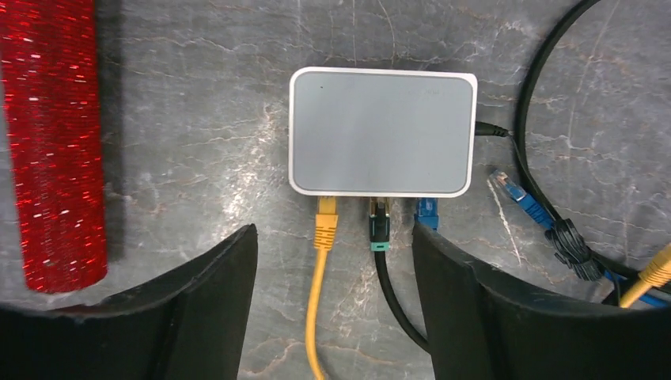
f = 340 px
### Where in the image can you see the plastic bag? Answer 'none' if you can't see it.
none

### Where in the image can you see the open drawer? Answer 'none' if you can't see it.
none

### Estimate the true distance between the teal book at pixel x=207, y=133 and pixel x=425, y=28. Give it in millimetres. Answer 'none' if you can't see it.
none

